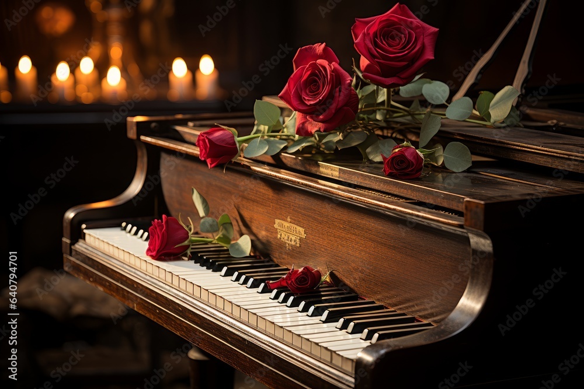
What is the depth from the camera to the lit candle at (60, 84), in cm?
514.1
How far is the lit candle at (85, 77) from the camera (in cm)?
545.3
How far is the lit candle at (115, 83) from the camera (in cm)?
514.1
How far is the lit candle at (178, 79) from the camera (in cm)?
529.3
